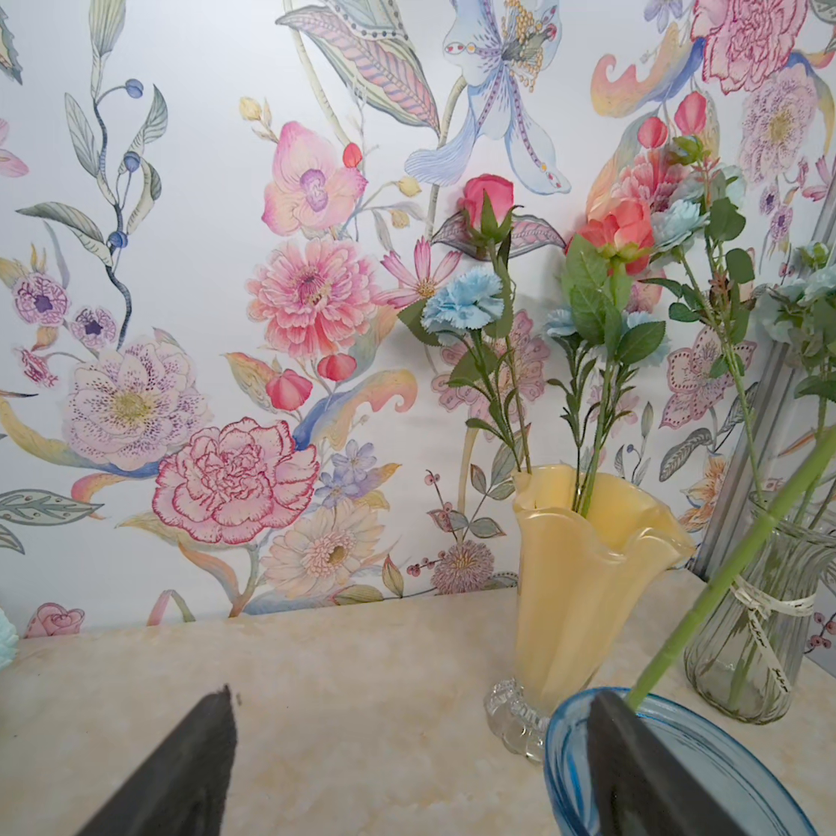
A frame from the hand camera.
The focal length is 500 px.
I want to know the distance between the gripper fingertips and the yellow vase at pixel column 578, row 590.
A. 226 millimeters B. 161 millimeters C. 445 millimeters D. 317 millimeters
D
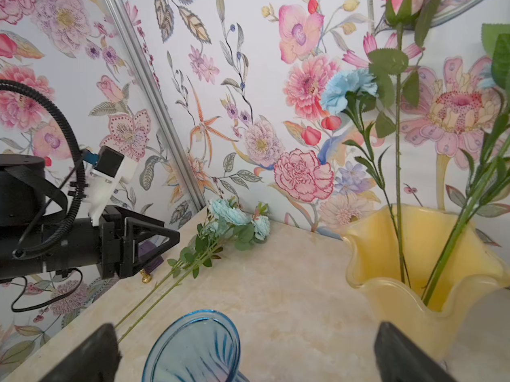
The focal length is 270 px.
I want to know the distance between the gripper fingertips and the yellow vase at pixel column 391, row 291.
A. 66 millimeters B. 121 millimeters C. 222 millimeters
C
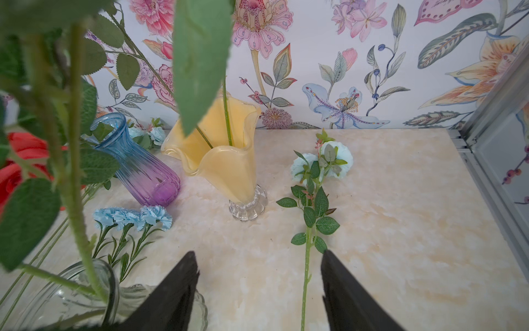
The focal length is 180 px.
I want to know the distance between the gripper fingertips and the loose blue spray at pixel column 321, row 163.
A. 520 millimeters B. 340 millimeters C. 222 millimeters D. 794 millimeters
B
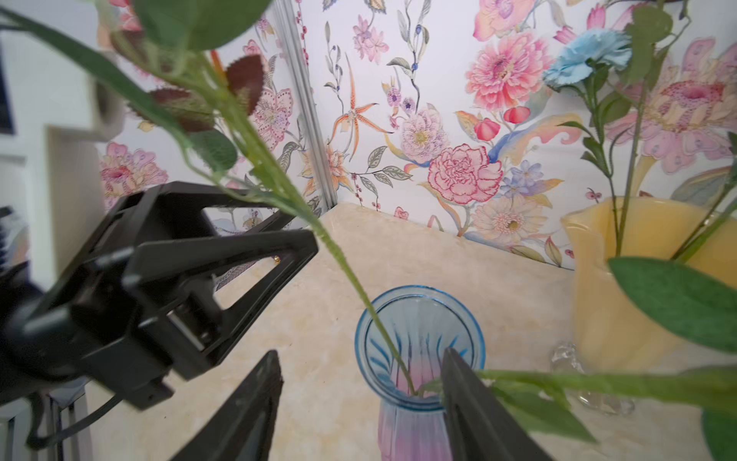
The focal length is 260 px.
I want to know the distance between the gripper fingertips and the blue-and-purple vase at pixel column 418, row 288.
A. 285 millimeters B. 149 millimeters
B
